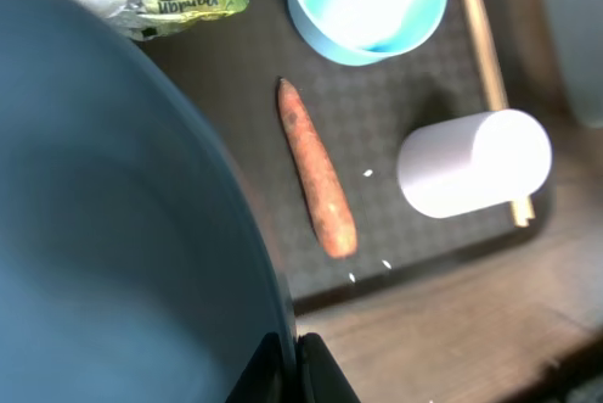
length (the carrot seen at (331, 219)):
5.3 inches
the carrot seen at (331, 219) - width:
0.9 inches
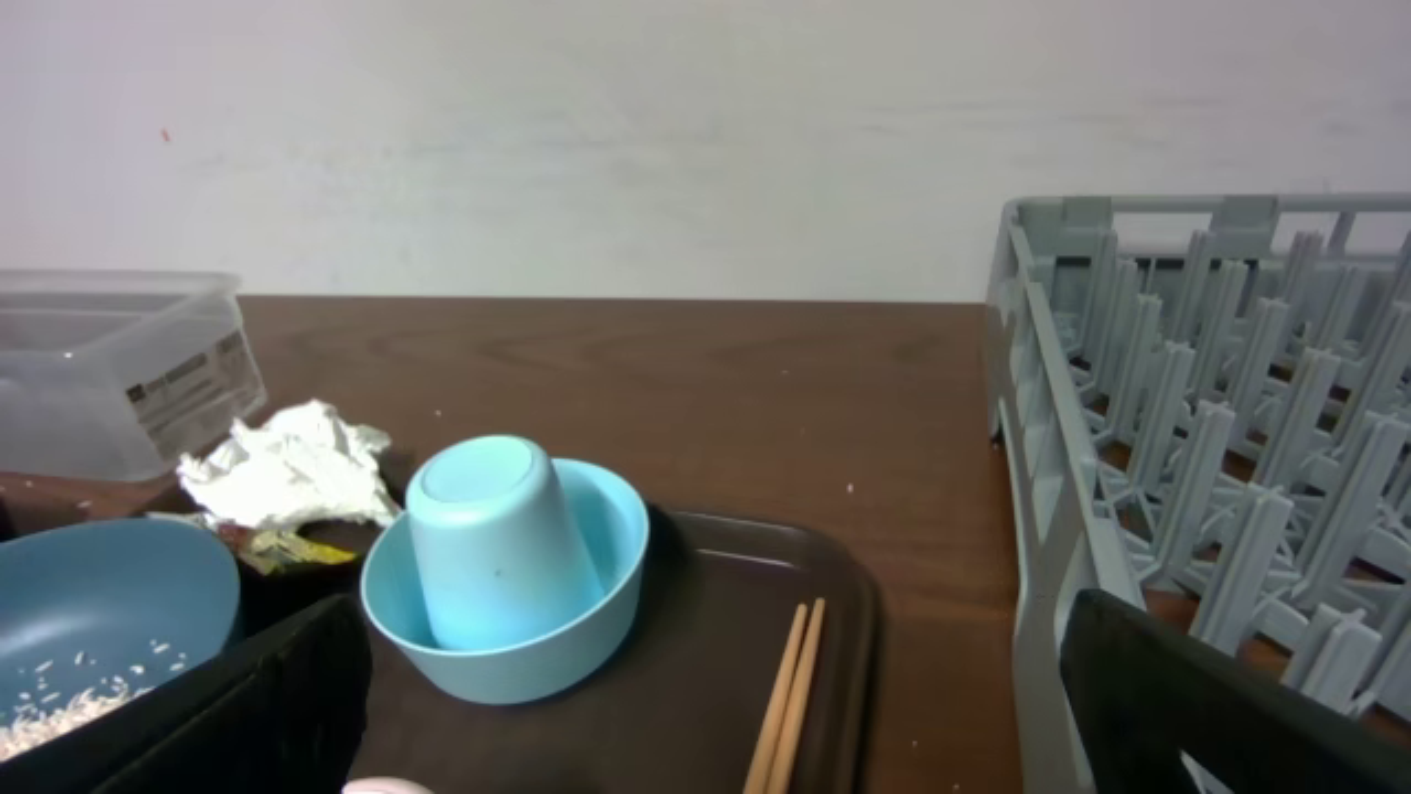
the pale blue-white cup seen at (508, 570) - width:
2.4 inches
